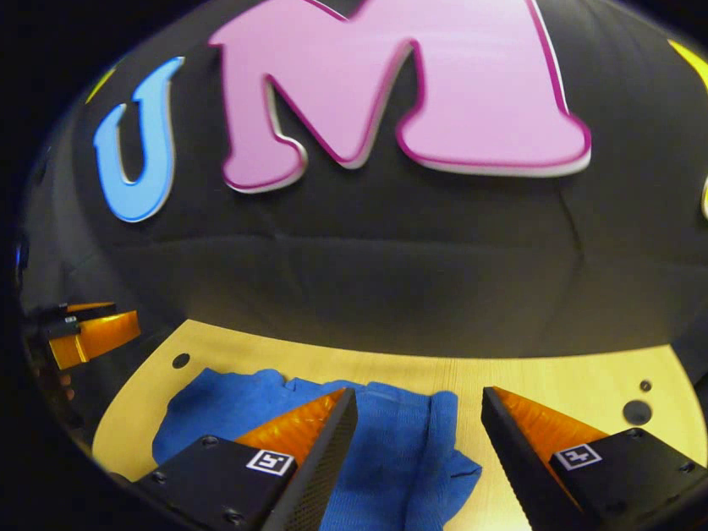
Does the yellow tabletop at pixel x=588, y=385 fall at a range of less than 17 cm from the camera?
no
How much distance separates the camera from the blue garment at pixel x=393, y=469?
about 21.3 cm
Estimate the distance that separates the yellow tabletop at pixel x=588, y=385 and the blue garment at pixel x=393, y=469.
about 29.4 cm
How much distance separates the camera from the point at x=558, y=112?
about 11.6 cm
